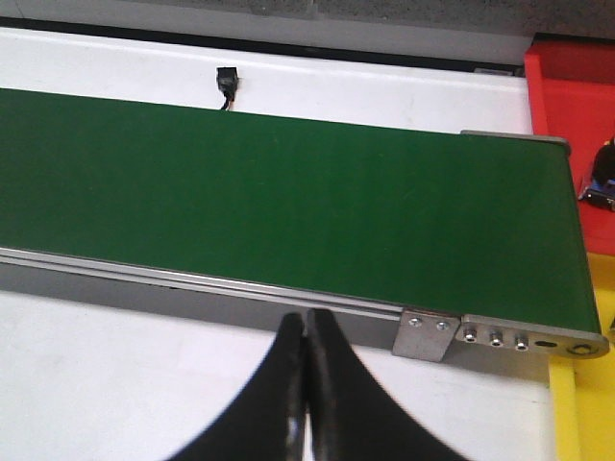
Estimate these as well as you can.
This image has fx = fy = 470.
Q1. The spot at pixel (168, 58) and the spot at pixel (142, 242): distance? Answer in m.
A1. 0.308 m

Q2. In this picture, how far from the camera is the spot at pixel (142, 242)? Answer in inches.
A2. 12.2 in

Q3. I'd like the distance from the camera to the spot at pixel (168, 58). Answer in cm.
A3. 54.0 cm

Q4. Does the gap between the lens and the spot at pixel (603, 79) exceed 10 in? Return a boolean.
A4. true

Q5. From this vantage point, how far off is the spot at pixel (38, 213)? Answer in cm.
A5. 32.7 cm

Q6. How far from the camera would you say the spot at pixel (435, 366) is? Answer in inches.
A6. 12.8 in

